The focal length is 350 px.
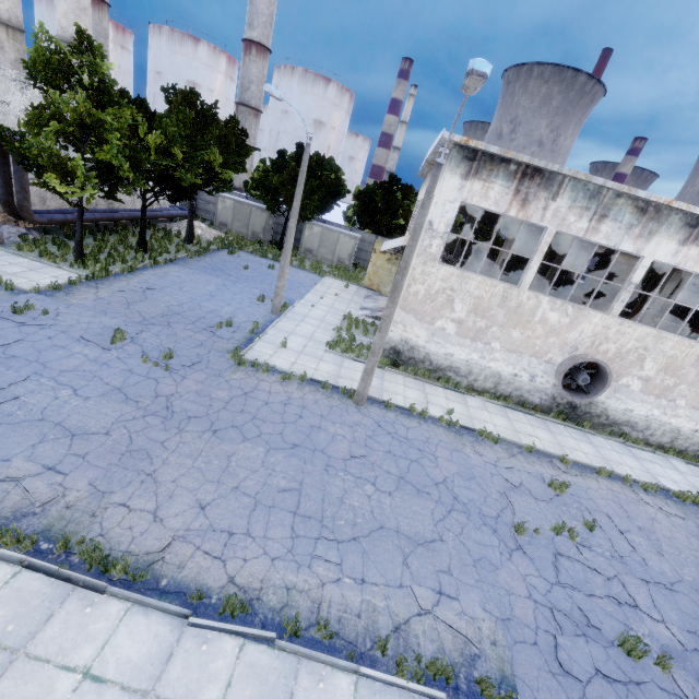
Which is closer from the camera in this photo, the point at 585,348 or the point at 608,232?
the point at 608,232

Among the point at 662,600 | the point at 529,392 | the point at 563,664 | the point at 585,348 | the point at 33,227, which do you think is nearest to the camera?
the point at 563,664

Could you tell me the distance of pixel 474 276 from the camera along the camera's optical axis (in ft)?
50.6

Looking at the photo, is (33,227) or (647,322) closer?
(647,322)

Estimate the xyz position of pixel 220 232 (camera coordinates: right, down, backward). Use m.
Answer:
(-13.02, -11.81, -35.16)

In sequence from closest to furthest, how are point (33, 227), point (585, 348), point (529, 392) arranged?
point (585, 348) < point (529, 392) < point (33, 227)

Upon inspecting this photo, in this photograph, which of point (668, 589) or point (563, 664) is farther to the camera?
point (668, 589)

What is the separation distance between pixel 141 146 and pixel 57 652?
2070 centimetres

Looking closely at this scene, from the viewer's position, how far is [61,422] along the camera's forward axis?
8953 mm

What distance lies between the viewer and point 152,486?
802cm

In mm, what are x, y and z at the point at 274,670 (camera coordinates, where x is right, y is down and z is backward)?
(-1217, 5217, -5688)

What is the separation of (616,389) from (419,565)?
46.7 feet

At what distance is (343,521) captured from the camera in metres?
8.59

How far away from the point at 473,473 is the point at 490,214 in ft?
76.9

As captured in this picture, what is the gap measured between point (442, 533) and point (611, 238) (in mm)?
13384

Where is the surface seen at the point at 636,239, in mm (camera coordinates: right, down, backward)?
(11548, -4421, -14078)

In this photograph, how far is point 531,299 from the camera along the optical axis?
15.5 metres

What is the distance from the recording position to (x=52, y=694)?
189 inches

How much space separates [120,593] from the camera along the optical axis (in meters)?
5.92

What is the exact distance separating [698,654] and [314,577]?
8.78 metres

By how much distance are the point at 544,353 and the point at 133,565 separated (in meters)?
16.8

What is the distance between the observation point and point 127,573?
6219 mm

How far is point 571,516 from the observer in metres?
11.0
